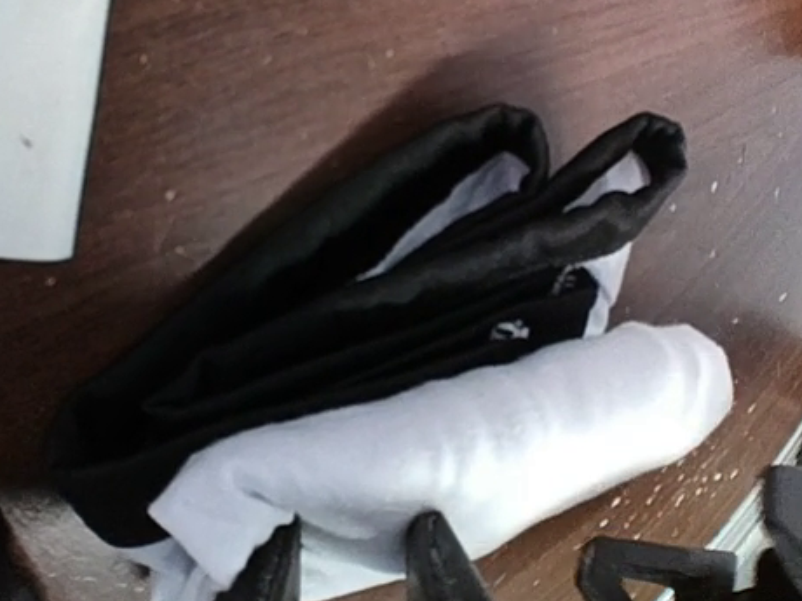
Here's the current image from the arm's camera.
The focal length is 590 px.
To center on the white cloth seen at 497,448, the arm must translate right.
The gripper's vertical error to the white cloth seen at 497,448, expressed in its own frame, is 2.3 cm up.
The estimated depth of the white cloth seen at 497,448 from the camera is 8.4 cm.
